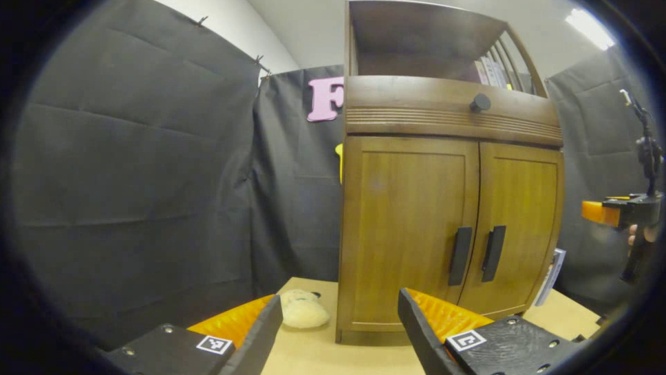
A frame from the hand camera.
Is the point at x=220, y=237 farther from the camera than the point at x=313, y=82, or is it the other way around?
the point at x=313, y=82
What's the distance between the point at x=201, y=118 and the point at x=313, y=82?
around 68 centimeters
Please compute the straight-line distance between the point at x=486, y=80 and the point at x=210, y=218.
around 132 centimeters
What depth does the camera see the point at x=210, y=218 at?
around 90 centimeters
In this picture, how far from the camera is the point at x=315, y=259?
around 109 centimeters
